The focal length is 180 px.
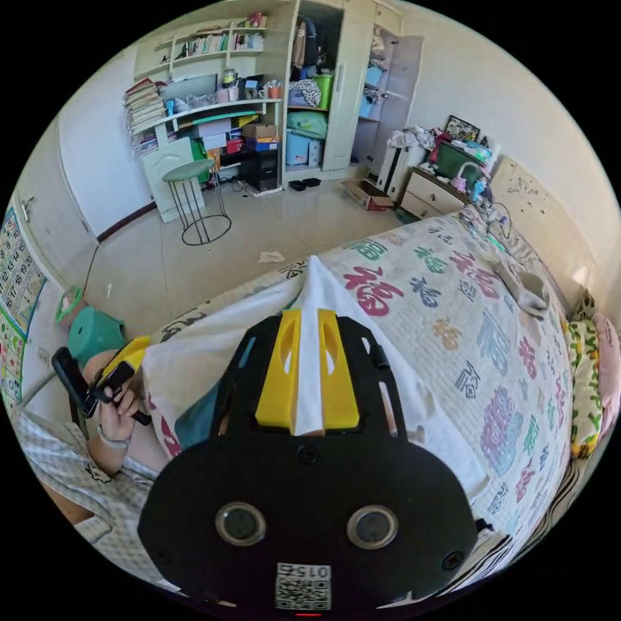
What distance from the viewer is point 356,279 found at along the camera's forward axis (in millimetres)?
359

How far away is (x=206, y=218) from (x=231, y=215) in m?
0.242

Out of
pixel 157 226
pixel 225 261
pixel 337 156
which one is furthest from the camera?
pixel 337 156

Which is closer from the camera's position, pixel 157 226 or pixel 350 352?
pixel 350 352

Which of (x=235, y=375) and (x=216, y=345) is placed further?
(x=216, y=345)

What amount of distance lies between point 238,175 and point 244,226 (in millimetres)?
1141

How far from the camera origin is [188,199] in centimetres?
117.2

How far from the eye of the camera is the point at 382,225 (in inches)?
55.42

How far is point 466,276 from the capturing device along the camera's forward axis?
42.6 cm

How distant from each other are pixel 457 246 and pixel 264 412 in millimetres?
805

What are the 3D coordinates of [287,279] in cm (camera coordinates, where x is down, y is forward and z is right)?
(-6.7, 33.9, -4.2)

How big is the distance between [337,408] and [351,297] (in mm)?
285

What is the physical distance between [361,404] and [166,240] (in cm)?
172.1

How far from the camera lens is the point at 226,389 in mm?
68

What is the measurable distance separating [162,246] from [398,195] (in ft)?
7.103

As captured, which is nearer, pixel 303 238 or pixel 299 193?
pixel 303 238

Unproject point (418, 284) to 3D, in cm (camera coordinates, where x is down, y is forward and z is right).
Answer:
(-7.1, 38.0, 25.6)

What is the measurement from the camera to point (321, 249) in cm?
113.8

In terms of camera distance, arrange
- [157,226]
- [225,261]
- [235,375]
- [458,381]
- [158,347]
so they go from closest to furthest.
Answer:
[235,375], [158,347], [458,381], [225,261], [157,226]

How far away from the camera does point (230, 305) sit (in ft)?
0.962

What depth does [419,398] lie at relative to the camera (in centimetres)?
24.4

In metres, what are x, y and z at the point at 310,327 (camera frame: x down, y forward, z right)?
(0.020, 0.282, 0.001)

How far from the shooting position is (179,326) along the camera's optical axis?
10.27 inches
